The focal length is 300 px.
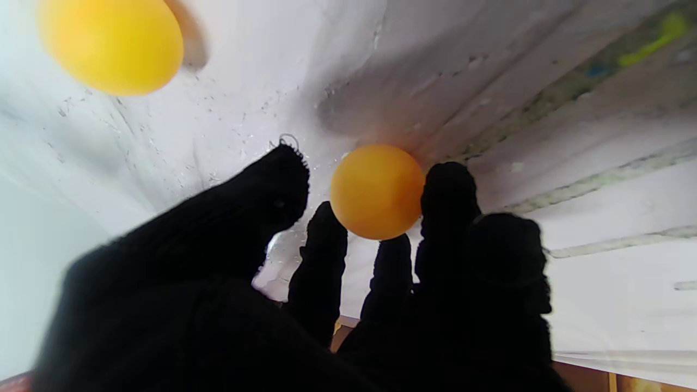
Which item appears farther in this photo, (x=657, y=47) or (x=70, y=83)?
(x=70, y=83)

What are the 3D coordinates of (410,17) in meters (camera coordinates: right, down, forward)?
(0.018, -0.051, 0.084)

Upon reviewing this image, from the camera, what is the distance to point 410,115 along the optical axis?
111 millimetres

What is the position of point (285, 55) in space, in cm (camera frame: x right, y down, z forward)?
(-2.3, -5.2, 10.8)

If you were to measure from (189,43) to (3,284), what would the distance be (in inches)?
40.75

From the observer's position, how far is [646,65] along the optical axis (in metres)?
0.07

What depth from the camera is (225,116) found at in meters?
0.15

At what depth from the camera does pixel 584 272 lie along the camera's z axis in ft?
0.51

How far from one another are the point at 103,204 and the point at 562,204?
55.2 cm

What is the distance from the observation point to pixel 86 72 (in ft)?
0.30

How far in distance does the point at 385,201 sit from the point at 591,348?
10.35 inches

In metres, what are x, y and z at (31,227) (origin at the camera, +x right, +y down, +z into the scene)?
(-0.762, 0.069, 0.705)

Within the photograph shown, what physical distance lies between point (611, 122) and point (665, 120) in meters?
0.01

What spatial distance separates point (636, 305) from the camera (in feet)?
0.54

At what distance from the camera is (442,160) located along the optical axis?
12.4 cm

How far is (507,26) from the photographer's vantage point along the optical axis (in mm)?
77

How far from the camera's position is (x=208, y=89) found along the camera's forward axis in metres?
0.14

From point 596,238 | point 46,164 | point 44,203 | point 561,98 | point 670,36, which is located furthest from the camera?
point 44,203

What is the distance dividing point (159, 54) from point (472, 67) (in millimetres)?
101

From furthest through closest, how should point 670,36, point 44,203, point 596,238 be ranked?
point 44,203 → point 596,238 → point 670,36

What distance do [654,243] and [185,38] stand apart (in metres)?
0.21

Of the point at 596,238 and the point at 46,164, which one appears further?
the point at 46,164
